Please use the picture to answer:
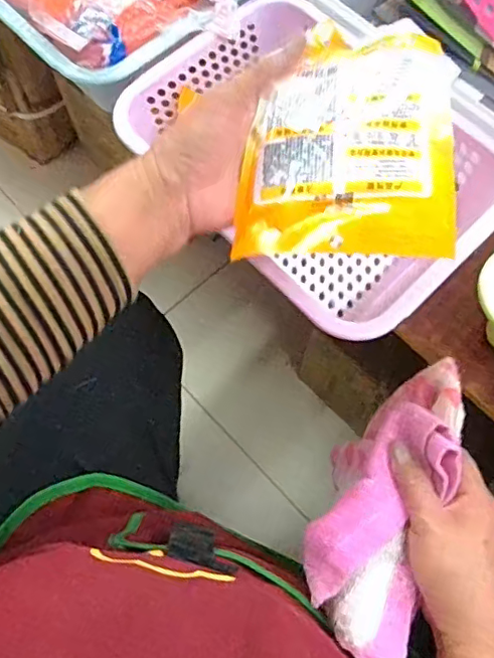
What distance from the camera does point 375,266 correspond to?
514 mm

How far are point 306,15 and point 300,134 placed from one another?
22.8 centimetres

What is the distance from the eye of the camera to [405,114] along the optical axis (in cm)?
36.3

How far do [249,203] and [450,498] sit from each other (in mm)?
243

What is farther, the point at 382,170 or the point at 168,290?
the point at 168,290

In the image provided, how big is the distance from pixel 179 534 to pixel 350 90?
1.084 feet

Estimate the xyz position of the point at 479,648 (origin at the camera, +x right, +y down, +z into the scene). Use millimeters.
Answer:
(141, 193, 345)

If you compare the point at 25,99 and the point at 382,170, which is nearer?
the point at 382,170

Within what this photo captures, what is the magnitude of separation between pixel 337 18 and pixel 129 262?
1.125 feet

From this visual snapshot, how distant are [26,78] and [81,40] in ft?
1.748

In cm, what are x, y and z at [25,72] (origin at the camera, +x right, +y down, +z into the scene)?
(-36.2, -41.9, 92.3)

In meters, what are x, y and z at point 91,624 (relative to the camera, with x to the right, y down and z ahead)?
(-0.060, 0.113, 0.220)

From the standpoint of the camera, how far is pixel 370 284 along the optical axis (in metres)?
0.509

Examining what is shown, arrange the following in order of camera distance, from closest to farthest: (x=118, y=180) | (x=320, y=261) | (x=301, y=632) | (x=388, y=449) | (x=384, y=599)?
(x=301, y=632) < (x=118, y=180) < (x=384, y=599) < (x=388, y=449) < (x=320, y=261)

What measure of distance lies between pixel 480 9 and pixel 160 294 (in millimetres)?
692

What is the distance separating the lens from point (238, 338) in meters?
1.002

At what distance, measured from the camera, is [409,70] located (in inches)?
14.98

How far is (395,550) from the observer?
1.276 feet

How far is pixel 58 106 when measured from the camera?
97.8cm

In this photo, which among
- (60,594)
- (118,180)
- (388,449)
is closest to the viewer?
(60,594)

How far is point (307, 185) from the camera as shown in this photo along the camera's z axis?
0.357 metres

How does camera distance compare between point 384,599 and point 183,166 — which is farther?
point 384,599

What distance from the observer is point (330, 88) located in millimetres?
383
